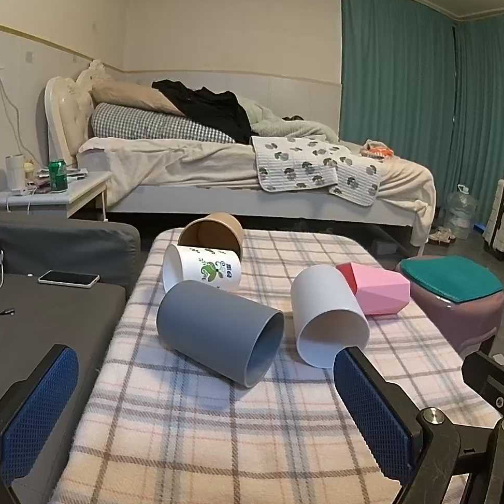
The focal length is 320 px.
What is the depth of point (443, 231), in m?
2.14
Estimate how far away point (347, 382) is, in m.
0.10
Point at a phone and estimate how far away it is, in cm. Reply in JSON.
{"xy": [68, 279], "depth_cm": 81.1}
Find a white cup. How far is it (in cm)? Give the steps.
Position in the image: (215, 267)
Edges: (162, 268), (240, 268)
Size in pixels = 240 - 162 = 78 px
Actual size ≈ 9.9 cm
Depth = focal length · actual size / size in pixels = 320 · 9.9 / 78 = 40.6 cm
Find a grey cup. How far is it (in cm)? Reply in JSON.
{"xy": [229, 333], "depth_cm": 24.7}
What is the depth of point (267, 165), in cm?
147.3
